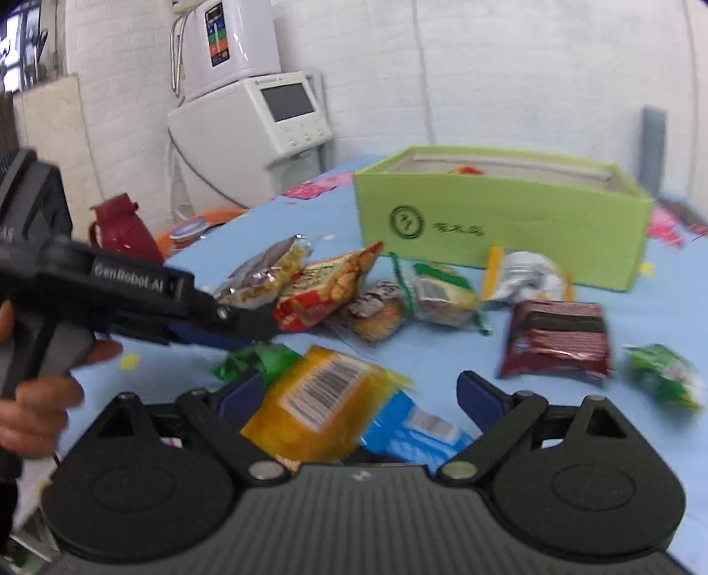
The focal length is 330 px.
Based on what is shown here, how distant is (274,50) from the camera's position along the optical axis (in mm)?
681

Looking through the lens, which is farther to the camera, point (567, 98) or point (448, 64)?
point (448, 64)

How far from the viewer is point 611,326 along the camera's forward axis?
0.212 metres

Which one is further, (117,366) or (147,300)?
(117,366)

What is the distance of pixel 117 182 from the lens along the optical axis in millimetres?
783

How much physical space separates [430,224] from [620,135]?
610 mm

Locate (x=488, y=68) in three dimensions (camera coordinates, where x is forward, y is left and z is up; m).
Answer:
(0.580, -0.278, 0.509)

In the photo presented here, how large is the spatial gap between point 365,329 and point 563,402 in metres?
0.144

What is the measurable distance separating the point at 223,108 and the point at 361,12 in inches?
17.12

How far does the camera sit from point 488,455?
0.198 ft

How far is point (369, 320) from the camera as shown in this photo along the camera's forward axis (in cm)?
23.3

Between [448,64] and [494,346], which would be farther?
[448,64]

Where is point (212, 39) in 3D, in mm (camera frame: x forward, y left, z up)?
(598, 400, 665)

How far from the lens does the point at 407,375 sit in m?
0.212

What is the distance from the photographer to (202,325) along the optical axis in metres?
0.153

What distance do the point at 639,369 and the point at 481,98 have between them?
0.697m

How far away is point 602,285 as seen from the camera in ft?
0.814
